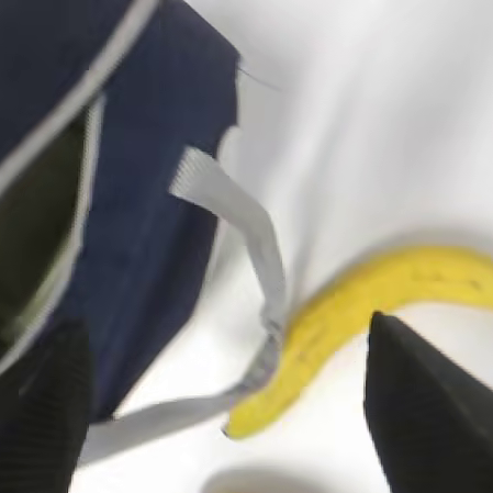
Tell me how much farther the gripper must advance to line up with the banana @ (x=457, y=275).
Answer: 0.163 meters
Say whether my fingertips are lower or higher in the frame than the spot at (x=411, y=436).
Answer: Higher
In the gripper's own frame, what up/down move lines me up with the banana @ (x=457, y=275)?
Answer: Down: 0.067 meters
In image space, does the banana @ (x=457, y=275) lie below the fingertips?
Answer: No
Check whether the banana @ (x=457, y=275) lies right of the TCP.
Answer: Yes
